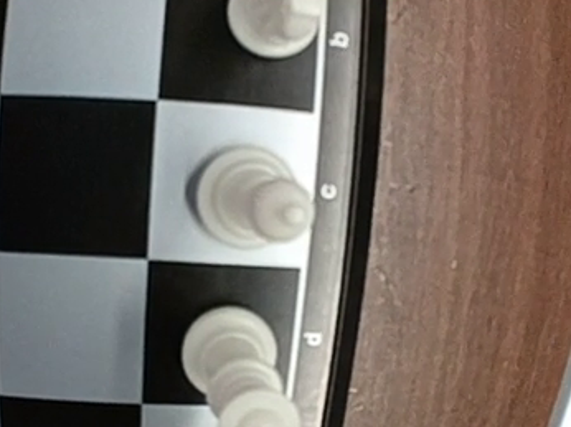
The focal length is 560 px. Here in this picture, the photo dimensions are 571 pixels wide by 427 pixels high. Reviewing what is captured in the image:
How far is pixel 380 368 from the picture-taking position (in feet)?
0.46

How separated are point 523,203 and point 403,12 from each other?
0.200 ft

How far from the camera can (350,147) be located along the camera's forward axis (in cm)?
11.6

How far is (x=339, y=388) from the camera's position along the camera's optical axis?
12.1 centimetres

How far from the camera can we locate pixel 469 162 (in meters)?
0.14

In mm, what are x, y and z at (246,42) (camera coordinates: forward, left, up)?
(105, 7, 33)

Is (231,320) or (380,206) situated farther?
(380,206)

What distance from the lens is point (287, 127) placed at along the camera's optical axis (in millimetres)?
112

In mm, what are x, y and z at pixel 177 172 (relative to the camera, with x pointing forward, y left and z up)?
(107, 21, 8)

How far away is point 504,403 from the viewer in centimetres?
15.4

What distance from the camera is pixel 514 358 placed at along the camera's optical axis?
0.499ft

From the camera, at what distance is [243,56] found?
108 millimetres

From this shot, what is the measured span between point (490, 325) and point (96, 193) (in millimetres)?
111

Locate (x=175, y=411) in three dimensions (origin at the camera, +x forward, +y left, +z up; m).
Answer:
(0.112, 0.023, -0.042)

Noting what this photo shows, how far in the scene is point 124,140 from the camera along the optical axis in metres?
0.10

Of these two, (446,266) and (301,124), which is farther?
(446,266)

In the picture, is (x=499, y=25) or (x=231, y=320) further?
(x=499, y=25)

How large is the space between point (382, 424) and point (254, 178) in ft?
0.28

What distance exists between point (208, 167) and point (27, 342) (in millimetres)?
52

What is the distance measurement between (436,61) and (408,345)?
0.07 m
